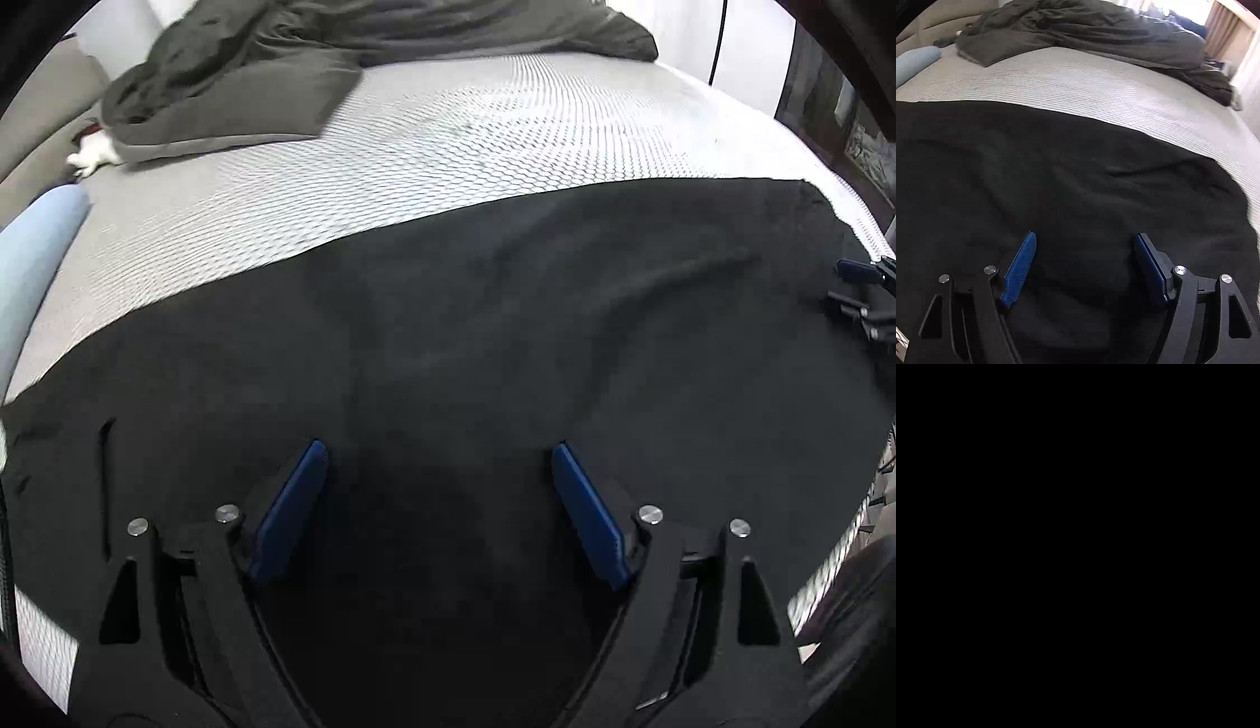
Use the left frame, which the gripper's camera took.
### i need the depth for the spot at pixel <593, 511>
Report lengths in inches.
3

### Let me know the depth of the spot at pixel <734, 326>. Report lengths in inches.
6

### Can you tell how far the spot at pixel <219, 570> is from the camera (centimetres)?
5

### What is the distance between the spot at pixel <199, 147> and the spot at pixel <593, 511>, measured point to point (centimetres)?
61

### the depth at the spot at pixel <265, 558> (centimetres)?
6

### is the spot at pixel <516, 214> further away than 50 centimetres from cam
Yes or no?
no

